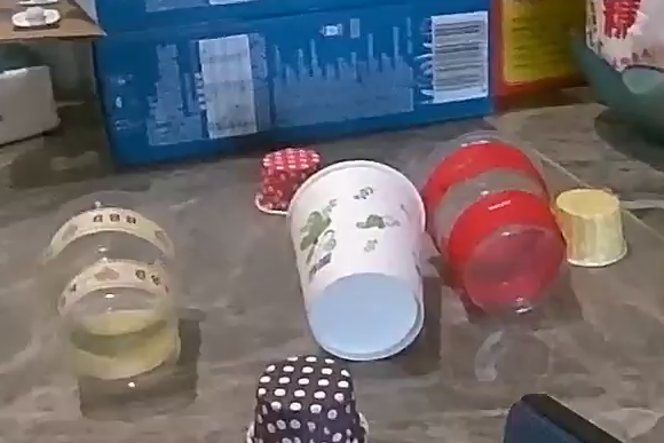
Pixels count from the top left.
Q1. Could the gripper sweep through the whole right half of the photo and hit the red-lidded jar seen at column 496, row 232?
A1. Yes.

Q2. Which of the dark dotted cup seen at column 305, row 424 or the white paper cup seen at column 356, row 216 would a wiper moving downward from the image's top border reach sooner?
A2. The white paper cup.

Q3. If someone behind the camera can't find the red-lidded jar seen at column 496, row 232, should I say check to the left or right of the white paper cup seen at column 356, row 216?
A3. Right.

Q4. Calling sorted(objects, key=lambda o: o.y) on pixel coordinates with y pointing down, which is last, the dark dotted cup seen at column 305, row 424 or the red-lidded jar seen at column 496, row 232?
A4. The dark dotted cup.

